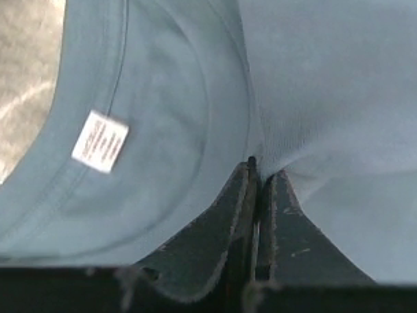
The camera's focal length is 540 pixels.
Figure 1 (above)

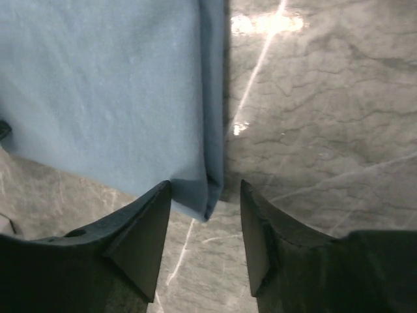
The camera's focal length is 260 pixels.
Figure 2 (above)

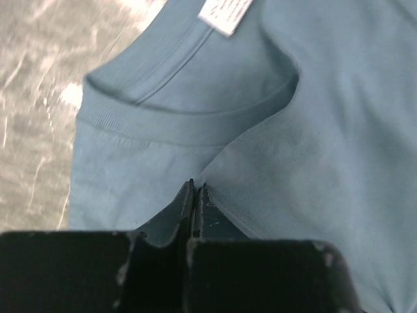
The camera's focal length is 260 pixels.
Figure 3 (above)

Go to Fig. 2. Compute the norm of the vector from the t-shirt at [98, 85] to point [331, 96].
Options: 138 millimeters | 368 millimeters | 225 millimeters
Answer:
138 millimeters
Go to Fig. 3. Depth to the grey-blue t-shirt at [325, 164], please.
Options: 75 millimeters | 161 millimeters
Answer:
161 millimeters
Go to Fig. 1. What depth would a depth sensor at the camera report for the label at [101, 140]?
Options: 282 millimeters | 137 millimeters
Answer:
282 millimeters
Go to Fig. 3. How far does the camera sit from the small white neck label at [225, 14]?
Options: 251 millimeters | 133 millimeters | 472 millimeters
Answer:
133 millimeters
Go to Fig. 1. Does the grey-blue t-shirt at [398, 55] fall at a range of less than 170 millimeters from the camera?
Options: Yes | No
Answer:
No
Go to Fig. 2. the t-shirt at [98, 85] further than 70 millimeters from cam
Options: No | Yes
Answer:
Yes
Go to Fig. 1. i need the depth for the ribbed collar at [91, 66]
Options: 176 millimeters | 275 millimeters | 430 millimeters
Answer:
275 millimeters
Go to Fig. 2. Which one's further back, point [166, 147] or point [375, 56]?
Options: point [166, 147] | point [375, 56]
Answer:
point [166, 147]
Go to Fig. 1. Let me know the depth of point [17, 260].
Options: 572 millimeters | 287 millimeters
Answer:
287 millimeters
